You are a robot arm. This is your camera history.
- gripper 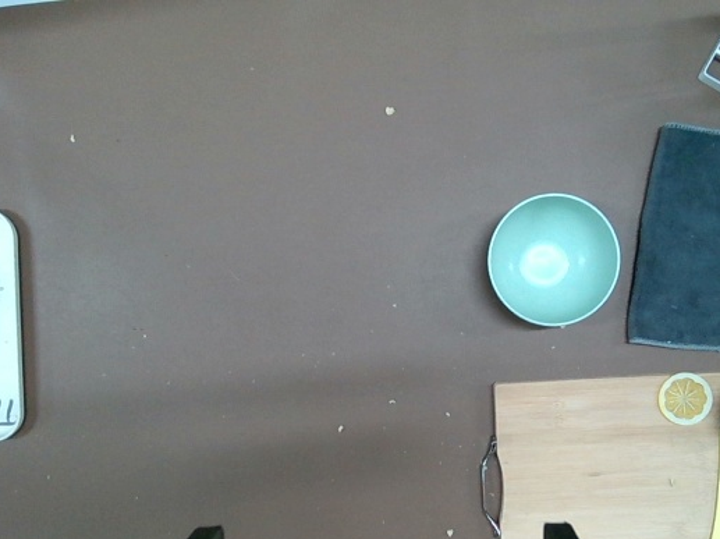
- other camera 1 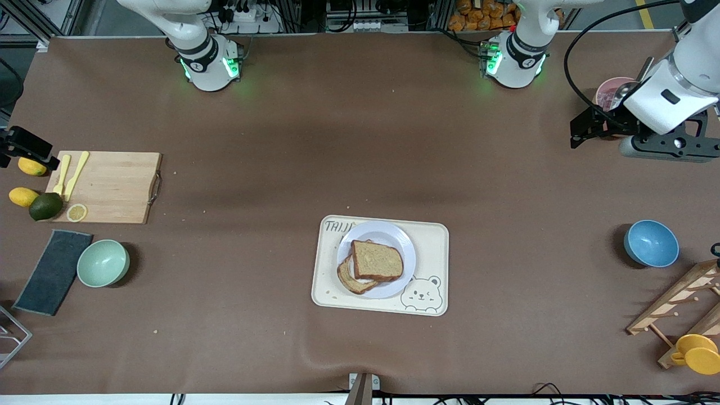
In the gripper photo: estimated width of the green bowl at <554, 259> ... 133 millimeters
